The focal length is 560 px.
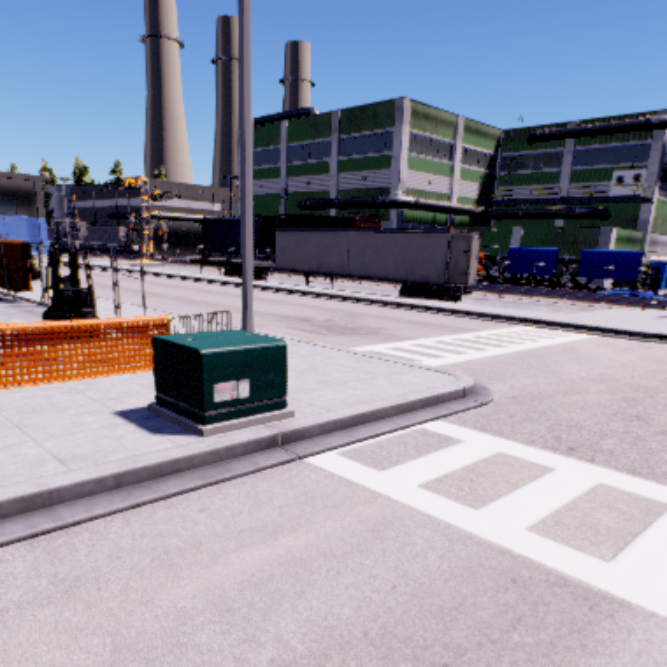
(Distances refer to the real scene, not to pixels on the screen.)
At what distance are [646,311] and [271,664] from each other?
96.2ft

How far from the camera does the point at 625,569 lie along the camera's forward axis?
4.66 m

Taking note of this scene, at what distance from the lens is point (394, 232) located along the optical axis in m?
32.4

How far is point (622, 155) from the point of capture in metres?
53.4

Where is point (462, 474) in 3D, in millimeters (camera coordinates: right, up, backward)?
(1608, -1767, -6754)

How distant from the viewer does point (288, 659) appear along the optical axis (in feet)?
11.4

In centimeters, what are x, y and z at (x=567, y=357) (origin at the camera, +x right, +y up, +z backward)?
(653, -71, -1548)

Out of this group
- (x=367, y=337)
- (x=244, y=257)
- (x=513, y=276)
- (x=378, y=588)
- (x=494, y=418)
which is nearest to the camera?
(x=378, y=588)

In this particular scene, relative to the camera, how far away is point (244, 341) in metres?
7.70

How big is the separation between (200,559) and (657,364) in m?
14.2

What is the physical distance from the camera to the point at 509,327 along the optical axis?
71.0ft

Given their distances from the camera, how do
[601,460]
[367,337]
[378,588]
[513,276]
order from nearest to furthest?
[378,588], [601,460], [367,337], [513,276]

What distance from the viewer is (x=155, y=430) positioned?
23.9 feet

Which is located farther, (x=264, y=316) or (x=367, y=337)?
(x=264, y=316)

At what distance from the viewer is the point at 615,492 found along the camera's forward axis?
20.8ft

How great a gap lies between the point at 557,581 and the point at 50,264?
13373mm

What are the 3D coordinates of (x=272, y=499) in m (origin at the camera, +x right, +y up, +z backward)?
(-0.65, -1.81, -5.92)

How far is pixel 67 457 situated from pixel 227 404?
198 cm

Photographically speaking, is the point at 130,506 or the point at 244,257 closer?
the point at 130,506

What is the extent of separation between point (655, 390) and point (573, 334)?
8.83 m

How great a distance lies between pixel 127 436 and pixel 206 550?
271cm

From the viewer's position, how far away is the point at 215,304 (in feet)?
84.8

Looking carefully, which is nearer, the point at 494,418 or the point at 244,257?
the point at 494,418
